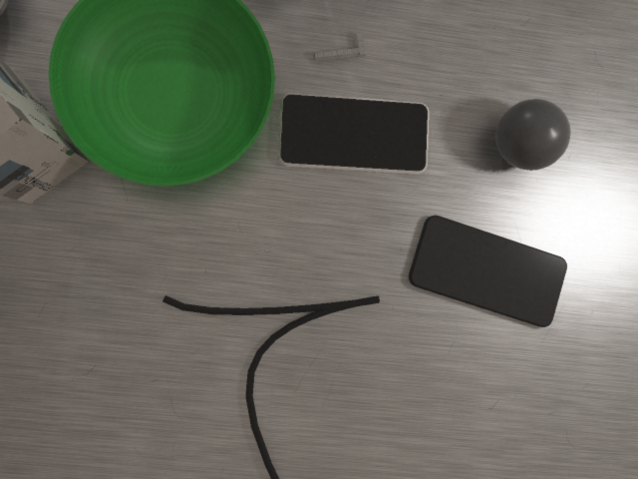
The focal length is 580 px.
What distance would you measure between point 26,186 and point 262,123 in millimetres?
206

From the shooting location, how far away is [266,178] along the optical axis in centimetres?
55.7

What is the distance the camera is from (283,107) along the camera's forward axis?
1.817 ft

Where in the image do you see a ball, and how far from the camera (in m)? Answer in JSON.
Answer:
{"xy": [532, 134], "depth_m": 0.521}

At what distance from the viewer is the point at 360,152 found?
559mm

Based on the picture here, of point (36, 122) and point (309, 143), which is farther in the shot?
point (309, 143)

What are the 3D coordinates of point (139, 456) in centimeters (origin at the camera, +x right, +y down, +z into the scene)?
(-16.5, 19.8, 53.3)

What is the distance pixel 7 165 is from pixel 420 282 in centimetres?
36.5

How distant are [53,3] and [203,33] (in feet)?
0.469

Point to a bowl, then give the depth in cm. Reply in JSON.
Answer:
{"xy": [161, 86], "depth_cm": 54.7}

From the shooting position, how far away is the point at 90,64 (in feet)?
1.726

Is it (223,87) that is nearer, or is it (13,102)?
(13,102)

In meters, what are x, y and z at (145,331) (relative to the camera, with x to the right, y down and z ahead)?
(-0.161, 0.085, 0.538)

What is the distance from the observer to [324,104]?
558 millimetres

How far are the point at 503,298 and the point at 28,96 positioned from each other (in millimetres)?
466

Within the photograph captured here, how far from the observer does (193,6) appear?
534mm

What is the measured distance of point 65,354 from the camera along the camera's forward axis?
0.530 meters

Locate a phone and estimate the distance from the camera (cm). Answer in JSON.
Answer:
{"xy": [353, 134], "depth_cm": 56.0}

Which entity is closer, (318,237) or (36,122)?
(36,122)

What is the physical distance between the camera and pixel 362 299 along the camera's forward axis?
0.555 m
